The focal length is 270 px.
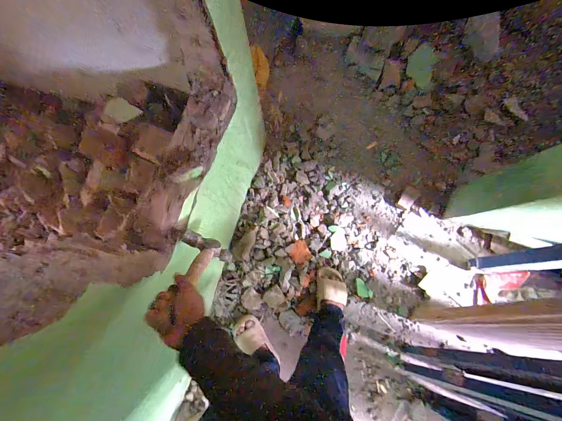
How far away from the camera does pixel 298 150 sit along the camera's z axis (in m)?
1.319

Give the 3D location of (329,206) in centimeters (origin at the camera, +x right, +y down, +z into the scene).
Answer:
(23.5, -1.7, 128.5)

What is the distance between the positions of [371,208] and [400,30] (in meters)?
0.795

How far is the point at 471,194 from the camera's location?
3.864 ft

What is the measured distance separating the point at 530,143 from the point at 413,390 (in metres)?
1.126

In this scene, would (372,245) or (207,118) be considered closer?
(207,118)

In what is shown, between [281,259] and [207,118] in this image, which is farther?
[281,259]

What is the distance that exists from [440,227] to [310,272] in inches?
25.84

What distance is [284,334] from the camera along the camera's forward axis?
46.56 inches

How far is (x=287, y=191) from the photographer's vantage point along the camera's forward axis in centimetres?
126.4

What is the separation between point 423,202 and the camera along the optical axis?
1.251 metres

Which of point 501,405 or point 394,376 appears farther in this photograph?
point 394,376

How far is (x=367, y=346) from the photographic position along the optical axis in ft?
3.991

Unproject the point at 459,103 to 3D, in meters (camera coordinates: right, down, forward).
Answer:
(0.804, -0.484, 1.204)

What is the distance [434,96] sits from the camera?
1.237 meters

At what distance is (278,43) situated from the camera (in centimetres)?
123.2

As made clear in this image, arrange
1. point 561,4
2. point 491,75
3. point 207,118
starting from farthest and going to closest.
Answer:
point 491,75
point 561,4
point 207,118

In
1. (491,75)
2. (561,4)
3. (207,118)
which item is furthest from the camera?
(491,75)

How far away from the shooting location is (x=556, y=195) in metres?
0.905

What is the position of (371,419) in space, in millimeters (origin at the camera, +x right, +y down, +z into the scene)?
(401, 925, 1176)

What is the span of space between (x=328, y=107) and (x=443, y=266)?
938 mm

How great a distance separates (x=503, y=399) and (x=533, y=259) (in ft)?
1.597

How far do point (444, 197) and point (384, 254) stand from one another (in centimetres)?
38.2
